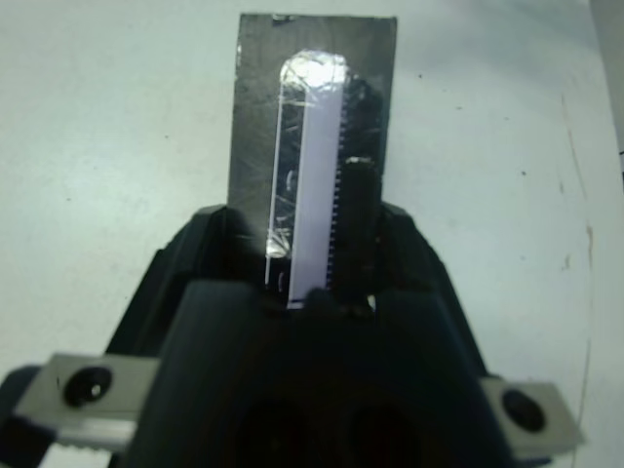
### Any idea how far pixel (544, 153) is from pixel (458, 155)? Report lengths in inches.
About 2.7 inches.

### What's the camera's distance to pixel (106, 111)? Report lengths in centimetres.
About 13.1 centimetres.

